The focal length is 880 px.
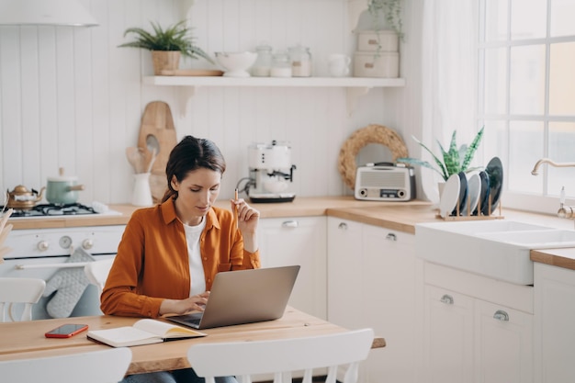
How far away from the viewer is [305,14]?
492cm

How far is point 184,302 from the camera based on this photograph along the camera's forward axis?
8.57 ft

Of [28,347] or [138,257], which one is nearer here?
[28,347]

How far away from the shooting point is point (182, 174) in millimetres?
2816

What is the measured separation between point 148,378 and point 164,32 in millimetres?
2538

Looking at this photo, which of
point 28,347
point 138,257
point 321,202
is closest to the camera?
point 28,347

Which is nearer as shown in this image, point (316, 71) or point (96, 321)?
point (96, 321)

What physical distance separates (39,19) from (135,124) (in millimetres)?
829

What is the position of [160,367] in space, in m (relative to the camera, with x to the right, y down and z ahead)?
(-0.31, 0.43, 2.13)

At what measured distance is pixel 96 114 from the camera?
4.53 metres

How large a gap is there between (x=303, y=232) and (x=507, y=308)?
150cm

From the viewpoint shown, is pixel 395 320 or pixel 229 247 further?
pixel 395 320

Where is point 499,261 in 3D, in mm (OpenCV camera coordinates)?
(743, 245, 3088)

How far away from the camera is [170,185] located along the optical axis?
2879 millimetres

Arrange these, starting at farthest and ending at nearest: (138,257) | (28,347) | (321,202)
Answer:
(321,202) > (138,257) > (28,347)

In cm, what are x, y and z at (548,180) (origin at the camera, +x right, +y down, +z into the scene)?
(121, -5, 407)

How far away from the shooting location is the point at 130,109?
459 cm

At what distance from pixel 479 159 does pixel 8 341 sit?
2792 mm

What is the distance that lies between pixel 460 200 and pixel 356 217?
524 millimetres

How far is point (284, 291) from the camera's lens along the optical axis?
8.27 ft

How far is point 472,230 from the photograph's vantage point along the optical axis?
12.3 ft

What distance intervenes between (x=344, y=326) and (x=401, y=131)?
121 centimetres

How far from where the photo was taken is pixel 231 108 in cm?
480
